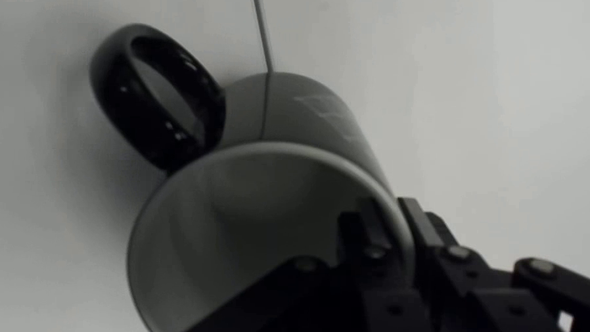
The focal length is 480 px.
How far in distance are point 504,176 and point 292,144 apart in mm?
247

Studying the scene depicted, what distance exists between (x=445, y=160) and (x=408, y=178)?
32mm

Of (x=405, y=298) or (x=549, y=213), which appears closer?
(x=405, y=298)

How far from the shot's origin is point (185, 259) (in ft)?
0.625

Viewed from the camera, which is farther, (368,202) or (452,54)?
(452,54)

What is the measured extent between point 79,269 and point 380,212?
145 millimetres

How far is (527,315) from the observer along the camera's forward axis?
9.7 centimetres

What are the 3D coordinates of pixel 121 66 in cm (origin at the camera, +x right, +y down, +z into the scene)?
(-5.3, -3.1, 15.0)

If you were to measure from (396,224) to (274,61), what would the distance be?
0.446ft

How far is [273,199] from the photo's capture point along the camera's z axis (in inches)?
9.39

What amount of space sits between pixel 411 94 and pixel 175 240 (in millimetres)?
172

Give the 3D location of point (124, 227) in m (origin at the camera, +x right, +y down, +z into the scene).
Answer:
(-0.080, 0.029, 0.226)

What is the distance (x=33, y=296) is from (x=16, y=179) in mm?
53

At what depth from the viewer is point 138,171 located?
22.6 centimetres

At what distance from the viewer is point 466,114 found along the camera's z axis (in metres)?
0.313

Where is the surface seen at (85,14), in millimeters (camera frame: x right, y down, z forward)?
(-90, -65, 209)

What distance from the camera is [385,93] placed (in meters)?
0.283

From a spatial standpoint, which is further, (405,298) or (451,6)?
(451,6)

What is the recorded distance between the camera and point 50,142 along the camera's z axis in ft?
0.684

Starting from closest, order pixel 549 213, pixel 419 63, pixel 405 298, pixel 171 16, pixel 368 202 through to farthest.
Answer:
pixel 405 298, pixel 368 202, pixel 171 16, pixel 419 63, pixel 549 213

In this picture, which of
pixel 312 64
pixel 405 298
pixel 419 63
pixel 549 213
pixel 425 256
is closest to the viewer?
pixel 405 298

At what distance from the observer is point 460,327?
0.112 metres

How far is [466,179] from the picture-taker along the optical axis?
32.0 cm
